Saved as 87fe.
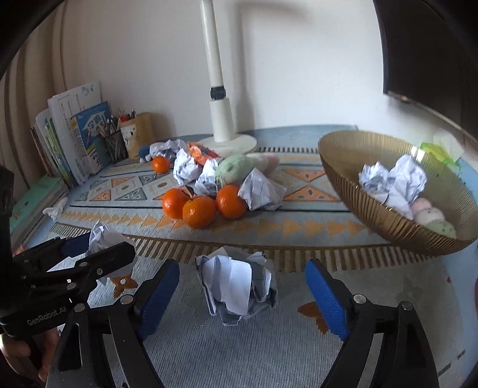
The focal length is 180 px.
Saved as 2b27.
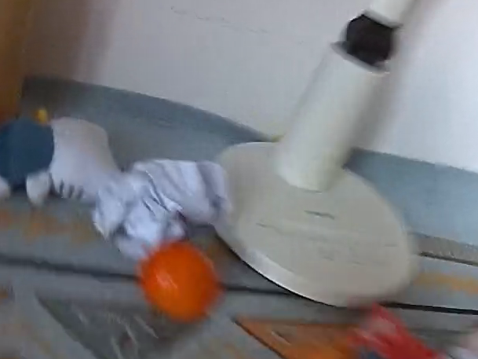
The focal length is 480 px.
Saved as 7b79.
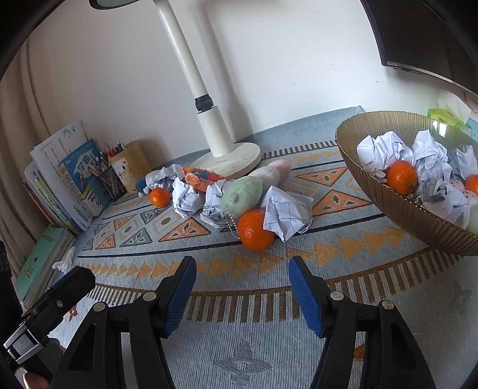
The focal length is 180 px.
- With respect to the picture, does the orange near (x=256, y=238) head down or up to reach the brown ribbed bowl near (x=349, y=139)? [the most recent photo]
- up
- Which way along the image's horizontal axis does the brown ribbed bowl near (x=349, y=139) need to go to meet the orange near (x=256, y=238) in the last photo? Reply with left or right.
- left
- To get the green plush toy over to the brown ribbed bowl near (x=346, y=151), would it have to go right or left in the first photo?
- right
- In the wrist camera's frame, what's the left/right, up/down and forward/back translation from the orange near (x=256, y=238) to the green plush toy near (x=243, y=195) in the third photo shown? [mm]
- 12 millimetres left, 39 millimetres up, 0 millimetres forward
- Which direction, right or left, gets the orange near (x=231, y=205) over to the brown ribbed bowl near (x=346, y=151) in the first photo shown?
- right
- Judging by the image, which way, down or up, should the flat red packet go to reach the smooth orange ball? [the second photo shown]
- up
